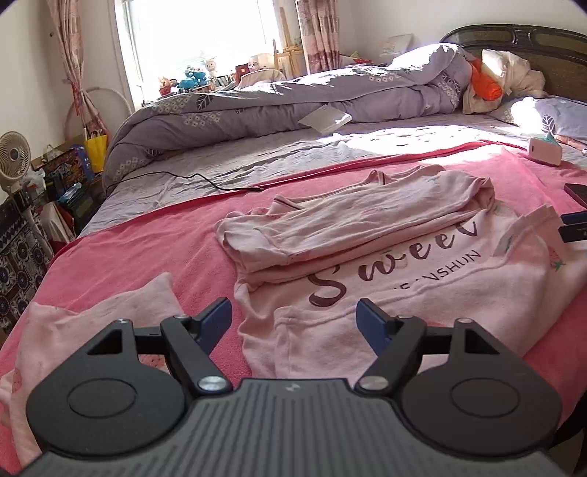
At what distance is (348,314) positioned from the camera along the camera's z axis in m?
0.209

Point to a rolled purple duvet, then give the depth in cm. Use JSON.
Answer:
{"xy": [294, 106], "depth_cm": 94.7}

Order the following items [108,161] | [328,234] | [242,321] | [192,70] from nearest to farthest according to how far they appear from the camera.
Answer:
[242,321], [328,234], [108,161], [192,70]

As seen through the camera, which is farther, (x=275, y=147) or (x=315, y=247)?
(x=275, y=147)

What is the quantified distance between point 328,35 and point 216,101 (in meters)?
1.681

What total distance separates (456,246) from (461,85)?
1.216 m

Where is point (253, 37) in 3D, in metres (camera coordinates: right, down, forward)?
(-0.467, -2.258, 2.452)

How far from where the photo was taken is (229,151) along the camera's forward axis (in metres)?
0.841

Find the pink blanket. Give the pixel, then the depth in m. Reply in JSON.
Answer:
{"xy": [139, 250], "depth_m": 0.374}

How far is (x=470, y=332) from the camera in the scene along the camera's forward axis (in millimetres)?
79

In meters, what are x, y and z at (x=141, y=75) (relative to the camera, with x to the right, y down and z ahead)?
(-1.705, -1.811, 2.289)

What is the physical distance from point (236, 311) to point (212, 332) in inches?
4.76

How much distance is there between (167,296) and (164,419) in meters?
0.195

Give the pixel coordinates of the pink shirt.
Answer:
(422, 290)

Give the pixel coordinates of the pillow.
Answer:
[554, 116]

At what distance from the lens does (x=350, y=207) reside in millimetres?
361

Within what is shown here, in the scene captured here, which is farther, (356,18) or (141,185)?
(356,18)

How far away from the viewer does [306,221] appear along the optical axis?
0.341 meters

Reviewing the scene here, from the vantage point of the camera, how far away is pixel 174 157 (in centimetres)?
93.5

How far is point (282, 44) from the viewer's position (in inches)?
79.93

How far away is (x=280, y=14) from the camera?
188.6 cm
